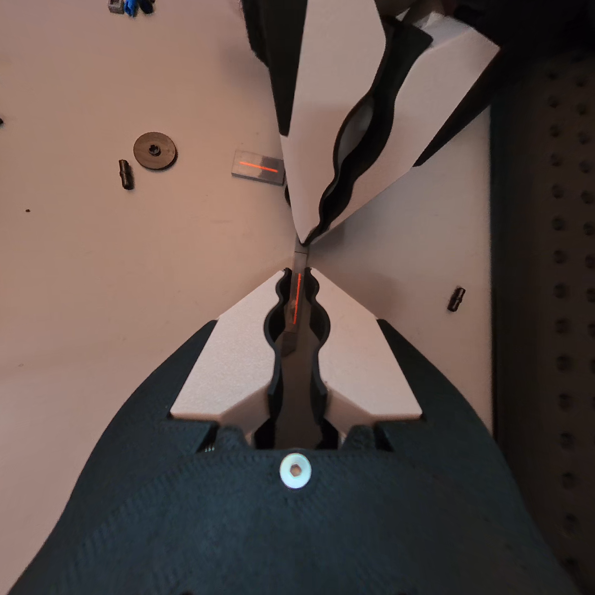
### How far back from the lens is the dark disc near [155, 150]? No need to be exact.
Depth: 151 mm.

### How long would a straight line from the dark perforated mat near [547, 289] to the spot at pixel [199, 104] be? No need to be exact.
About 246 mm apart.

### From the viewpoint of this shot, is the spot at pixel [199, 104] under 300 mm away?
yes

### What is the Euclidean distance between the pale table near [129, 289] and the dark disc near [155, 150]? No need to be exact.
About 85 mm apart.

